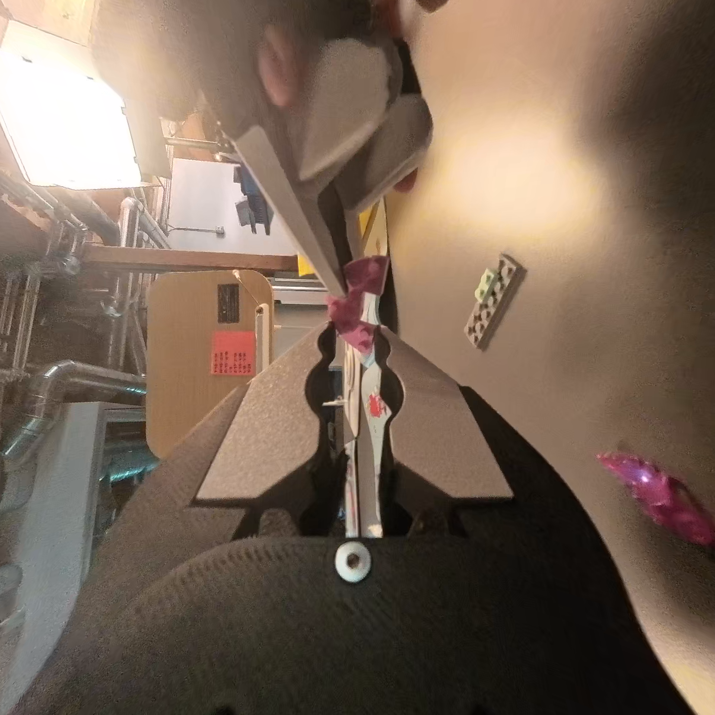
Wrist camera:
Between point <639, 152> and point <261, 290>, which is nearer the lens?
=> point <639, 152>
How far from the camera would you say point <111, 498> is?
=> 3149 mm
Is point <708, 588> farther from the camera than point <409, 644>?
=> yes
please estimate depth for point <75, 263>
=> 2475 mm
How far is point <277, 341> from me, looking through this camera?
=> 4303 mm
